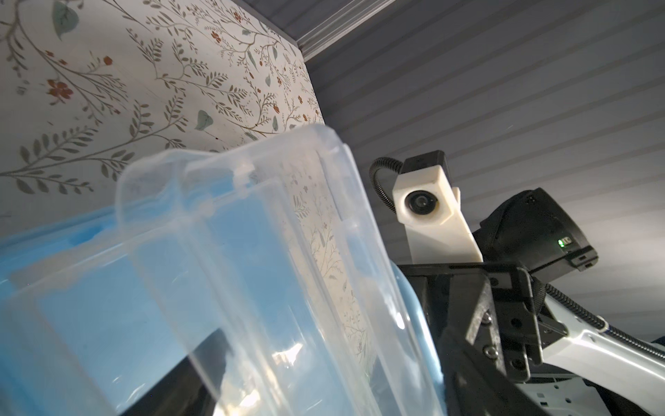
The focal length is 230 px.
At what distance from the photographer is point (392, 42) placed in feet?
1.92

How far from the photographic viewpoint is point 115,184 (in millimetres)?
187

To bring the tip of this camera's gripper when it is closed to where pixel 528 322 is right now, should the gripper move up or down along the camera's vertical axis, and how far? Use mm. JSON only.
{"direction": "down", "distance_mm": 18}

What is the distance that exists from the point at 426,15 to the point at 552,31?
9.96 inches

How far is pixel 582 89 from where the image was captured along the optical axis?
0.48 m

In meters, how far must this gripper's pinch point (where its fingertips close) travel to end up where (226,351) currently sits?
0.04

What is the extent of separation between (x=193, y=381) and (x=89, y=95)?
233mm

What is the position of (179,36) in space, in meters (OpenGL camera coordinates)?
(-0.183, 0.191, -0.277)

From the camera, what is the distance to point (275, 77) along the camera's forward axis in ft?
1.49

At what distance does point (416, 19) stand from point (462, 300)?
25.23 inches

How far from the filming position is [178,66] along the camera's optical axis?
267mm

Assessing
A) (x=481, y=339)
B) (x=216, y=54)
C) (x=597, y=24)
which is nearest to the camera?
(x=481, y=339)

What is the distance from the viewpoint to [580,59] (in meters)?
0.47

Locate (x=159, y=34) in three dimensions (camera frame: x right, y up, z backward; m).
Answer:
(-0.191, 0.179, -0.256)

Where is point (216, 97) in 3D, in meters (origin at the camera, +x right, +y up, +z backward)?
(-0.153, 0.136, -0.306)

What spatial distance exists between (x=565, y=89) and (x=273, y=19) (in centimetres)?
64.7

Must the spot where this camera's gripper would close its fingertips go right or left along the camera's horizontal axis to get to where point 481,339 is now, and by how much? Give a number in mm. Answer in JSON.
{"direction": "right", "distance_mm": 95}

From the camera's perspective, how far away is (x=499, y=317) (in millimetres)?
159

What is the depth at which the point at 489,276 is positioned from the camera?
0.540ft

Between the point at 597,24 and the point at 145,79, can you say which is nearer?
the point at 145,79

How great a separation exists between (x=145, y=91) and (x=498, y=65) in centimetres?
65.1

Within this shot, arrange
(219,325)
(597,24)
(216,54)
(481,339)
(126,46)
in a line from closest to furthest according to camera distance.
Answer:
1. (219,325)
2. (481,339)
3. (126,46)
4. (216,54)
5. (597,24)

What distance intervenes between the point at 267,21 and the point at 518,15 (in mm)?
526

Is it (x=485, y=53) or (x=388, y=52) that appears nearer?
(x=485, y=53)

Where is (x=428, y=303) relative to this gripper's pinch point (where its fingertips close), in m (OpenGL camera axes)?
(0.062, -0.006, -0.056)

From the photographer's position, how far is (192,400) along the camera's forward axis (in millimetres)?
71

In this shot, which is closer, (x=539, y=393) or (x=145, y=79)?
(x=145, y=79)
